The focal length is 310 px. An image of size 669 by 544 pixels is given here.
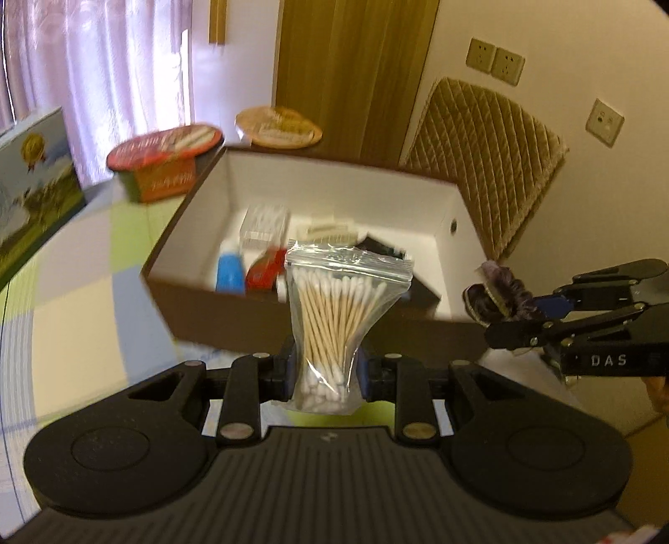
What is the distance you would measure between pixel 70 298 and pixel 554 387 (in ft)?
2.17

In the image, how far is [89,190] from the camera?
0.47 m

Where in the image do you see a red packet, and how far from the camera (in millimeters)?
(267,272), 364 millimeters

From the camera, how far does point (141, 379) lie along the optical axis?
278mm

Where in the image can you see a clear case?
(263, 226)

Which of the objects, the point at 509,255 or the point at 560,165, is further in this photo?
the point at 509,255

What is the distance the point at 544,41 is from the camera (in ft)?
1.55

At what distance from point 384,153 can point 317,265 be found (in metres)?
0.93

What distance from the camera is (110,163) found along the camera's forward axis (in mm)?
387

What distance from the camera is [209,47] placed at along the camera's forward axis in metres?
0.82

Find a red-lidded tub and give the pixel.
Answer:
(164, 161)

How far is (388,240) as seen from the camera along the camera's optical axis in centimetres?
47.4

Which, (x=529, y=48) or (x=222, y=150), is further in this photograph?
(x=529, y=48)

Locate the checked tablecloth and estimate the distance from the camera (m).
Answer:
(70, 301), 0.315 m

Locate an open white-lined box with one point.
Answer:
(439, 209)

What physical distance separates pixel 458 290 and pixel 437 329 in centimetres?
14.7

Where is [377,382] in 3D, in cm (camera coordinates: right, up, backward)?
(1.6, -3.9, -10.0)

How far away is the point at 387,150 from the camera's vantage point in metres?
0.98

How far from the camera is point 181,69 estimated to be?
1.00m

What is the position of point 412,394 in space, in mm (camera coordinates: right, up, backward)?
(22, -34, -77)

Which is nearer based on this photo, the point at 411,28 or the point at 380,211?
the point at 380,211

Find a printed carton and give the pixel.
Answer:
[33, 201]

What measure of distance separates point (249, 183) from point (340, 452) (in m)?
0.43
